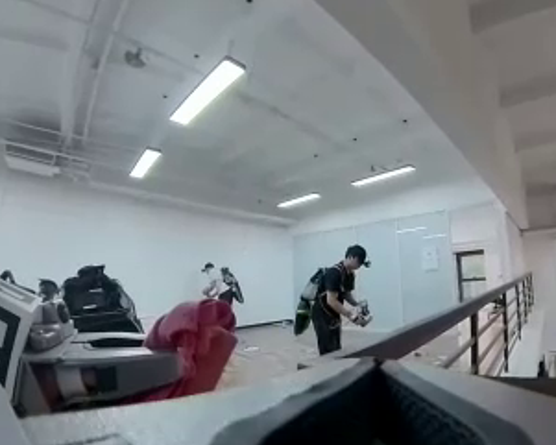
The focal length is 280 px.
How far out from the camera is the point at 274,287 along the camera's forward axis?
7.040 metres

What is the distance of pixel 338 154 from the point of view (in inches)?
210.77

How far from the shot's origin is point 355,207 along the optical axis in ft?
19.380

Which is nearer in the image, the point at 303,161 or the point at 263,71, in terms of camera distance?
the point at 263,71

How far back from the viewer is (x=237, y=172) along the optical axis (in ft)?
21.652

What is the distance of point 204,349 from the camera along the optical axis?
0.764 feet

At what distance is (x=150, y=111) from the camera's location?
4.240 metres

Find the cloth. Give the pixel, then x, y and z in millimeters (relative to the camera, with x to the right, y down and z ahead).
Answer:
[194, 336], at (-71, 91, 230)

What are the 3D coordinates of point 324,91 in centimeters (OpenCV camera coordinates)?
(53.9, -177.7, 357.9)

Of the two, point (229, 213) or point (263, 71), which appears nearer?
point (263, 71)

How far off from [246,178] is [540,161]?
257.99 inches

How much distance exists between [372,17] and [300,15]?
6.416 ft

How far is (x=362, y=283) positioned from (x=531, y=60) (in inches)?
189.68

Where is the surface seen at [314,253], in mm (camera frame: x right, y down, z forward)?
(825, 725, 6448)

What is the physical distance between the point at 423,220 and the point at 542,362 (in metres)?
4.848

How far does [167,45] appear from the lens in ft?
9.565

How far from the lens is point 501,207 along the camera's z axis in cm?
349.3

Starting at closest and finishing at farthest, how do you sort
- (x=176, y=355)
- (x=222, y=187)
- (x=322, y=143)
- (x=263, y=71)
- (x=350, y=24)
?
(x=176, y=355) < (x=350, y=24) < (x=263, y=71) < (x=322, y=143) < (x=222, y=187)
